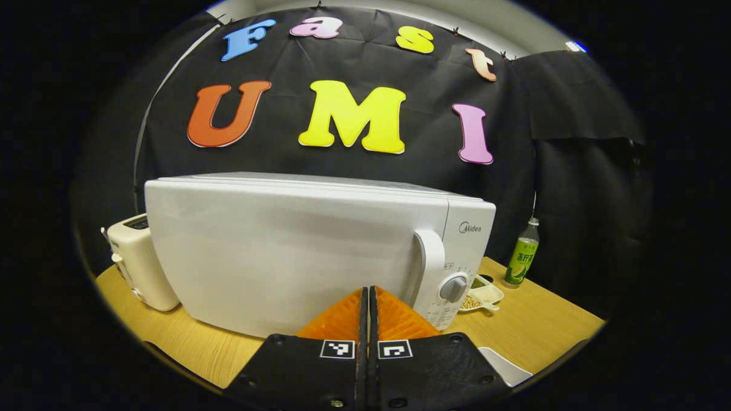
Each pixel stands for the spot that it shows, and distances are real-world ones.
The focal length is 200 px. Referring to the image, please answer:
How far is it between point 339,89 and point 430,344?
2.390 feet

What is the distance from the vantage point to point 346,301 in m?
0.119

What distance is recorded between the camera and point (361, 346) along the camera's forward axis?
6.7 cm

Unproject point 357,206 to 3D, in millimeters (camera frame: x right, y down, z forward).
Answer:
(-6, 1, 148)

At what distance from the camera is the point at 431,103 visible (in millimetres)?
609

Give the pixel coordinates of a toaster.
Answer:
(141, 261)

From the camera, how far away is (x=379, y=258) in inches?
6.39

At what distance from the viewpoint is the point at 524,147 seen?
69.1 cm

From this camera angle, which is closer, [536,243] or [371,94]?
[536,243]

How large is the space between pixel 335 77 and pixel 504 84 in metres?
0.875

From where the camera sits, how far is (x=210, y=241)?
0.132 m

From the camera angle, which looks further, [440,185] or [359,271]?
[440,185]

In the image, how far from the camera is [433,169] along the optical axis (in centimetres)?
62.1

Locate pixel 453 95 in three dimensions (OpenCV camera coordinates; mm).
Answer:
(354, -509, 615)

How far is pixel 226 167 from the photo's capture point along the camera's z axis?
503mm

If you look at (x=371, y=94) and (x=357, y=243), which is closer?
(x=357, y=243)

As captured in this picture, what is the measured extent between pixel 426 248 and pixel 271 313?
174 millimetres

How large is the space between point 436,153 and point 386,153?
17.9cm

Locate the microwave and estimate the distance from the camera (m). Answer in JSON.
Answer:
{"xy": [300, 252], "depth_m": 0.146}
